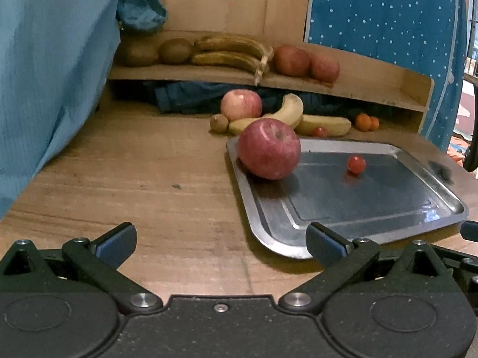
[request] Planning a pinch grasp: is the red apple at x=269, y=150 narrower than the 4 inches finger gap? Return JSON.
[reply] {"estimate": true}
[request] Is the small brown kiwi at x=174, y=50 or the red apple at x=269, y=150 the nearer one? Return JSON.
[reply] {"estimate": "red apple"}
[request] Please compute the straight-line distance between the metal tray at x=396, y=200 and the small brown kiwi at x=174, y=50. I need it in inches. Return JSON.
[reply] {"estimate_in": 16.4}
